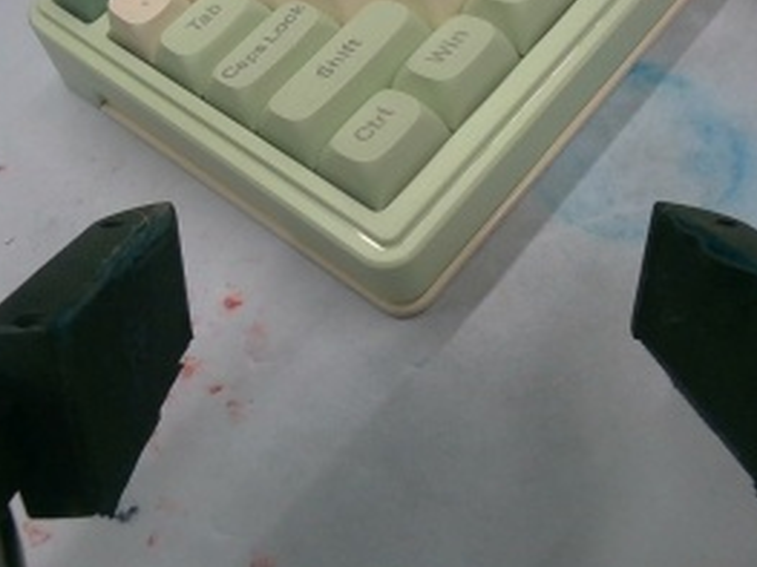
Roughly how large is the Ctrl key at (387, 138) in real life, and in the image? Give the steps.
Physical span ≈ 2.2 cm
Opposite edges: (343, 188), (418, 105)
Apparent span = √((418 − 343)² + (188 − 105)²) = 112 px
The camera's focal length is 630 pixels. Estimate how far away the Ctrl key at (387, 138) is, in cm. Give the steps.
Distance = focal length × physical span ÷ apparent span = 630 × 2.2 ÷ 112 = 12.4 cm
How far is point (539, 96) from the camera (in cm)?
12.7
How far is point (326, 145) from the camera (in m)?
0.128
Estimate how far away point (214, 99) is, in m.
0.142
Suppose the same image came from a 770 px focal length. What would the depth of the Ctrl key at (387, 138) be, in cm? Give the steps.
Distance = focal length × physical span ÷ apparent span = 770 × 2.2 ÷ 112 = 15.1 cm
